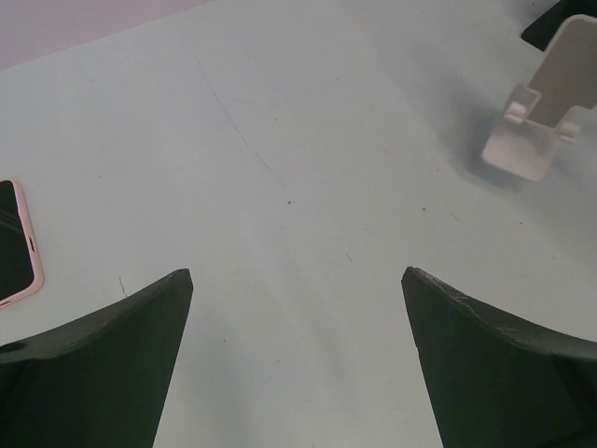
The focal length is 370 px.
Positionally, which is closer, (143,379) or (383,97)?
(143,379)

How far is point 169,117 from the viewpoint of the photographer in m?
0.47

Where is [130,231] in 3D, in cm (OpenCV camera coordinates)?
(-18.9, 0.5, 40.0)

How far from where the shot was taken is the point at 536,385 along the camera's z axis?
0.07 meters

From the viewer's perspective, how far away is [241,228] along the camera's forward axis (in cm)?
40.3

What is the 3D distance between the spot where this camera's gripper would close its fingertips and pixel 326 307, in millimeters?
229

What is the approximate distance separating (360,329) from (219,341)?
0.453ft

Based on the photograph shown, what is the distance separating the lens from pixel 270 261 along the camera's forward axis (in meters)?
0.39

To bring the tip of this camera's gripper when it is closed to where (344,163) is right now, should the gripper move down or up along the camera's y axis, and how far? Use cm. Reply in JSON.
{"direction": "up", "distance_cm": 9.3}

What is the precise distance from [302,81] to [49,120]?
33.1 cm

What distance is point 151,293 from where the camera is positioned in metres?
0.11

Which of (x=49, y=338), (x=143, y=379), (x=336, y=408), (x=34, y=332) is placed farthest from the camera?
(x=34, y=332)

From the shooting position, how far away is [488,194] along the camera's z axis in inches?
16.50

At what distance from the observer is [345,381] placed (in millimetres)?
339

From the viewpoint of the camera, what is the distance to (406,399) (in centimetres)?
33.3

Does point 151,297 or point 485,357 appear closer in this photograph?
point 485,357

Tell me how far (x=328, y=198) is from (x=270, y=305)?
13.8 cm

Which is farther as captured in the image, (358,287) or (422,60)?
(422,60)

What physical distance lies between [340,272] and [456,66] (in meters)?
0.34

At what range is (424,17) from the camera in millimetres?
542

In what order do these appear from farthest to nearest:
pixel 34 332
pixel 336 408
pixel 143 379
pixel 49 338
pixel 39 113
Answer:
pixel 39 113
pixel 34 332
pixel 336 408
pixel 143 379
pixel 49 338

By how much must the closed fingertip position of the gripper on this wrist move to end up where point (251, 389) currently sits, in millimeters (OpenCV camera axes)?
(-45, 133, 187)

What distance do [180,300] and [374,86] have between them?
43.6 cm

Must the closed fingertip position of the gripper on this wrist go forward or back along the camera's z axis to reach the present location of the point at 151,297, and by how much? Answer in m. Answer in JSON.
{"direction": "back", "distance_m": 0.038}

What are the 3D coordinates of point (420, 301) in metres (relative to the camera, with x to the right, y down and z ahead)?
(0.042, 0.026, 0.129)

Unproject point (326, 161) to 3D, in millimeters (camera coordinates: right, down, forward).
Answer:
(29, -78, 438)

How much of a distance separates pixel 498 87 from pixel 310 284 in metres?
0.37
